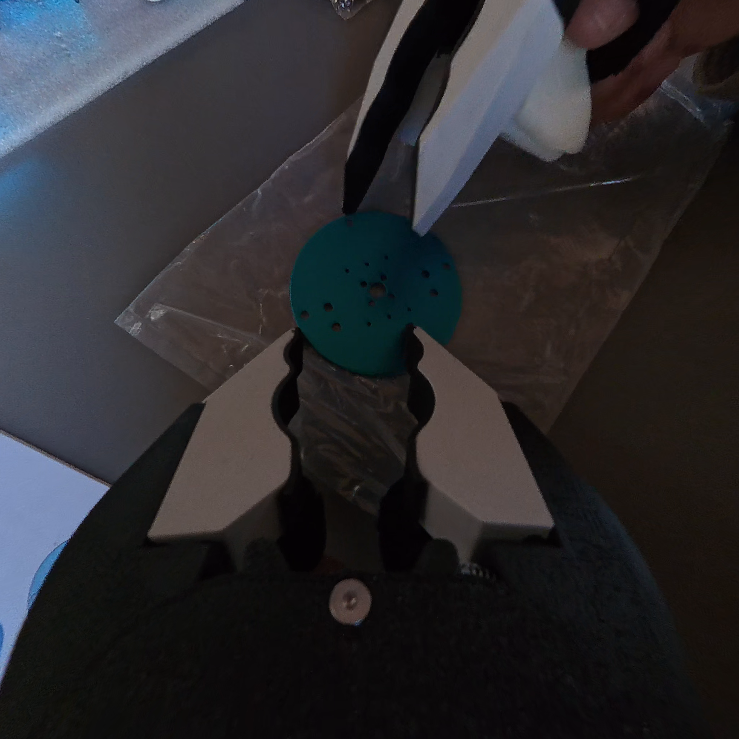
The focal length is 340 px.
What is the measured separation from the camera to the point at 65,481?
13.1 centimetres

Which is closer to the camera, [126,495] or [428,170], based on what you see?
[126,495]

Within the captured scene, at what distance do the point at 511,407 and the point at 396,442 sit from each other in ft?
0.21

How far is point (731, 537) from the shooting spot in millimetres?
152

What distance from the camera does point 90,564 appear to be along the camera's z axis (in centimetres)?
5.6

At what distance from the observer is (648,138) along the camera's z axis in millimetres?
195

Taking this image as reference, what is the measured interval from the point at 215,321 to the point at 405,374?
3.47 inches

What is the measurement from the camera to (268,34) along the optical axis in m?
0.19

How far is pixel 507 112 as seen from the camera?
10.3 centimetres

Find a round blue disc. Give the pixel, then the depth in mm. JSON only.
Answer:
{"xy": [374, 294], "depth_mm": 157}

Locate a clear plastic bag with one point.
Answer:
(547,272)

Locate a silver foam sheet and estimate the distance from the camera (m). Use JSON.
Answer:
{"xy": [82, 64], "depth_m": 0.170}

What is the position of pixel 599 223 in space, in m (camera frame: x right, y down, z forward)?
(0.118, -0.075, 0.180)

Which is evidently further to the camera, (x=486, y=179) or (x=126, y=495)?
(x=486, y=179)

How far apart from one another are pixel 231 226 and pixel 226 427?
0.12m

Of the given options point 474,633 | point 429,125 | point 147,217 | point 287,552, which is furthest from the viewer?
point 147,217

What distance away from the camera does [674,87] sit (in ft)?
0.67

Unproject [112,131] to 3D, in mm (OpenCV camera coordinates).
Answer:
(-131, -121, 167)

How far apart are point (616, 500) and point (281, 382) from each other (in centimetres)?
14.9

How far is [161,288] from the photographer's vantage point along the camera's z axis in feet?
0.50
